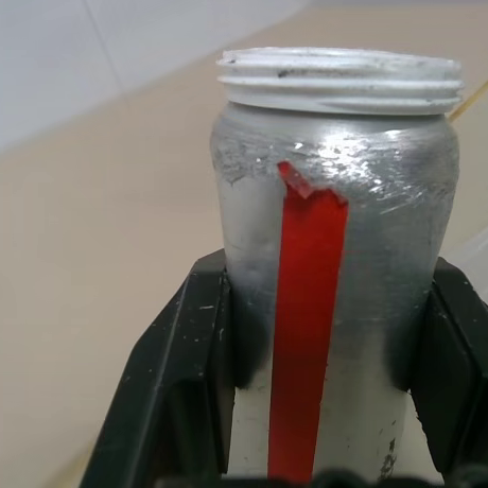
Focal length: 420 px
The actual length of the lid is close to 3.8 centimeters.
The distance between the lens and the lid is 5.9 centimeters.
